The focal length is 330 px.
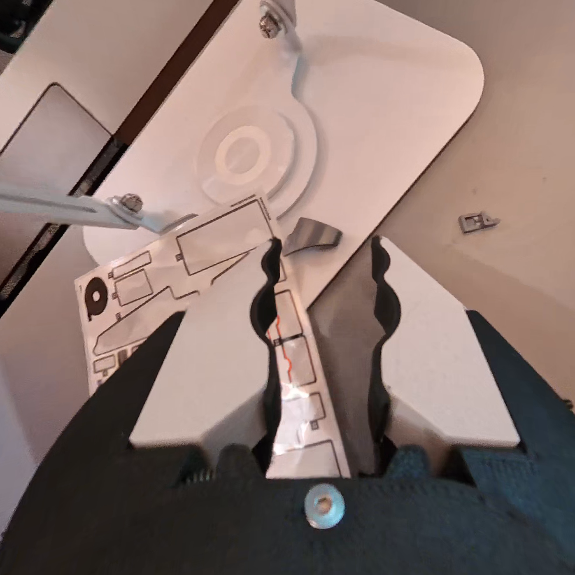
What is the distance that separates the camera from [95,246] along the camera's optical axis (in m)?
0.236

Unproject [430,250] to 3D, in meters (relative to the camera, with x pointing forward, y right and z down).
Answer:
(0.151, 0.070, -0.018)

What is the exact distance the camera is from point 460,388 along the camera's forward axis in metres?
0.067

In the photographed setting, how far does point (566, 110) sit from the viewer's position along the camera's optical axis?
13.3 centimetres

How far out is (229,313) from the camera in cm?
9.5

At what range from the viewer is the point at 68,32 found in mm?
289

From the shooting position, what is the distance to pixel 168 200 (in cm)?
21.3

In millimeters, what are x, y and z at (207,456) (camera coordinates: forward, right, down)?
(67, -14, 32)

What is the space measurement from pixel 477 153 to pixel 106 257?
0.746 ft

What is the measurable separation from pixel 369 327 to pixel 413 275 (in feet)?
0.203

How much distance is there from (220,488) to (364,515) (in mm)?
22

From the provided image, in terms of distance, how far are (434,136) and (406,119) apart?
0.018 m

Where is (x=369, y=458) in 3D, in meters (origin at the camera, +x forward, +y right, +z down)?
(0.152, 0.039, 0.079)

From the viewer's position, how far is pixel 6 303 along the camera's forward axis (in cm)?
27.4

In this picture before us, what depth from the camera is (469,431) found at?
0.197 ft

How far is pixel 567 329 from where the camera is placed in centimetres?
12.5

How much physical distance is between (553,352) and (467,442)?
103 millimetres

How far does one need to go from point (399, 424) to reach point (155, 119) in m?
0.241
